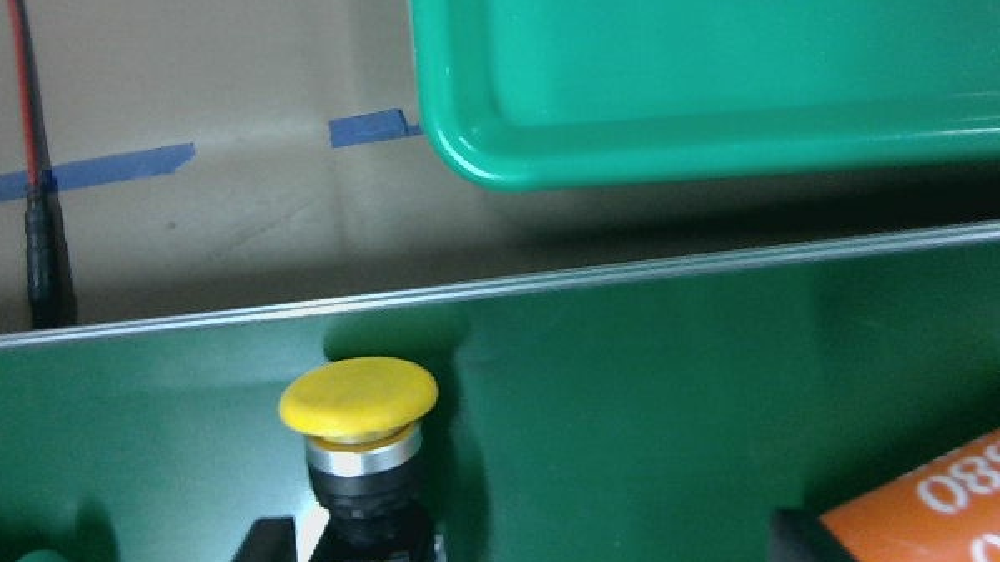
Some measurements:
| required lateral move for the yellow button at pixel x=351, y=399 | left |
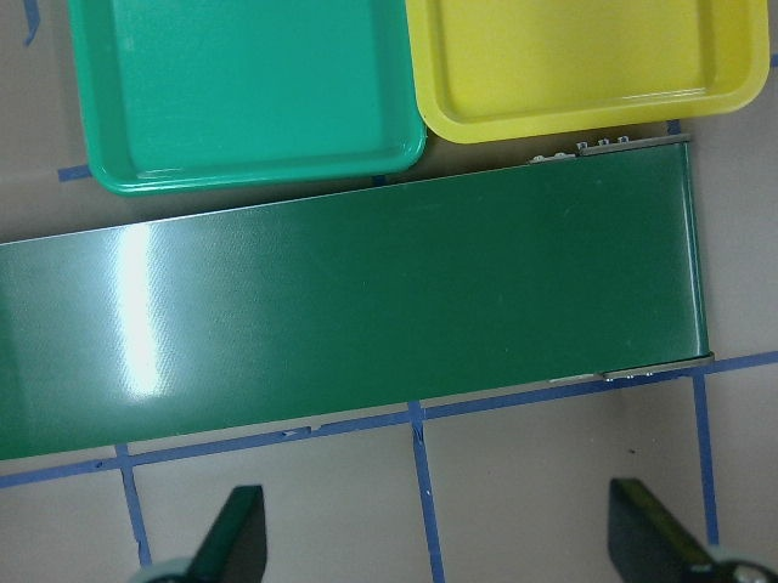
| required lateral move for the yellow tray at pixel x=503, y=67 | right |
